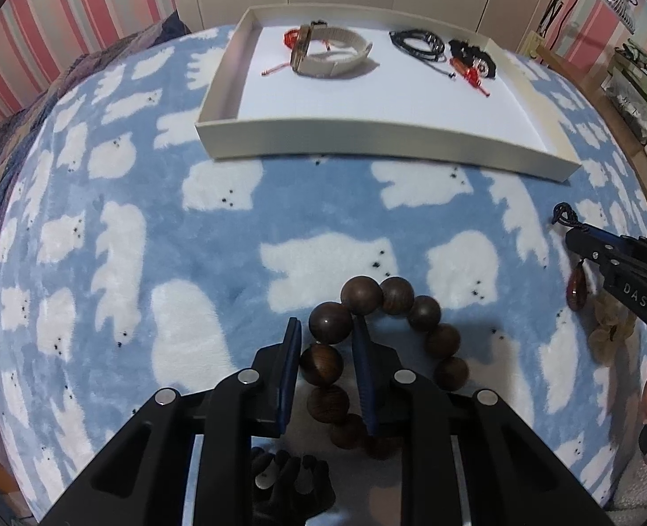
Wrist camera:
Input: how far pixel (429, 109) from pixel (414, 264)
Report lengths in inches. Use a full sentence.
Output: From pixel (429, 109) to pixel (414, 264) it is 6.0 inches.
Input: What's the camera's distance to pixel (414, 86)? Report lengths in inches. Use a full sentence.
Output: Pixel (414, 86) is at a depth of 8.5 inches.
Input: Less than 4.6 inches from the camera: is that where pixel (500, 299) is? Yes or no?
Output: No
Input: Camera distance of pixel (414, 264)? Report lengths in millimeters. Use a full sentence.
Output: In camera coordinates, pixel (414, 264) has a depth of 161 millimeters.
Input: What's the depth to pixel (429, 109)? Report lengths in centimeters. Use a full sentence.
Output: The distance between the lens and pixel (429, 109) is 20.7 centimeters.
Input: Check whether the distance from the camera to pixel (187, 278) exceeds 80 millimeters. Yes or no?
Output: Yes
